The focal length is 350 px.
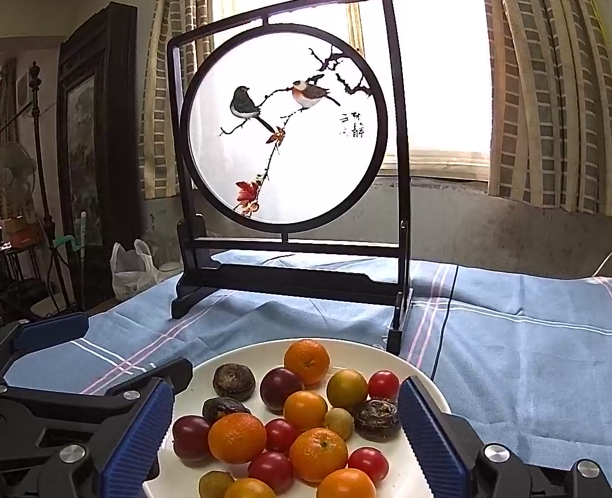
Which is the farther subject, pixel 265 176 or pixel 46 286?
pixel 46 286

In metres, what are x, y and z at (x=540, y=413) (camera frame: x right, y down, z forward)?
(0.232, 0.151, 0.260)

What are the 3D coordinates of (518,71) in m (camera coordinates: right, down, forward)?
(0.574, -0.495, 0.741)

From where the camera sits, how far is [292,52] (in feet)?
1.397

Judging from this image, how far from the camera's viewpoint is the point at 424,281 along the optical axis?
0.558 meters

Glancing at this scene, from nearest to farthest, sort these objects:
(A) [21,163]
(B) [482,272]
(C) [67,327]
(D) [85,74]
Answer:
1. (C) [67,327]
2. (B) [482,272]
3. (D) [85,74]
4. (A) [21,163]

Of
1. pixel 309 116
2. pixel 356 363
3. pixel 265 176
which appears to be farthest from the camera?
pixel 265 176

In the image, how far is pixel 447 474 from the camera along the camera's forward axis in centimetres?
7.3

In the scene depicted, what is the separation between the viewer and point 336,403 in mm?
288

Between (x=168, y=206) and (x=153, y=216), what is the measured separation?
126 mm

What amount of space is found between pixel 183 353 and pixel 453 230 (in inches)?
36.62

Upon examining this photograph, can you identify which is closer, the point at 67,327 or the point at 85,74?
the point at 67,327

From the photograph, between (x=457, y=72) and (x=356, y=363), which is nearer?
(x=356, y=363)

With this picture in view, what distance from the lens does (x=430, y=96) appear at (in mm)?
1029

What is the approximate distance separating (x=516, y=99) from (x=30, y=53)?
313.1cm

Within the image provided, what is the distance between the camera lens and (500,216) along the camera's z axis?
3.223ft

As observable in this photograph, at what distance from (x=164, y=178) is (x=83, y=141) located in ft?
2.344

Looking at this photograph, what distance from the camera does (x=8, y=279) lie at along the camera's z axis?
2592 mm

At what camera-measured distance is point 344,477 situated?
0.618 feet

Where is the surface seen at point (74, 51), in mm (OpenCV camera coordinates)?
(-1221, -1127, 1399)

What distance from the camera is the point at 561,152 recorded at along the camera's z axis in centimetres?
71.8

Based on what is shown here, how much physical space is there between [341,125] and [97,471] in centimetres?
44.5

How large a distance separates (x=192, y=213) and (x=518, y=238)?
945 mm
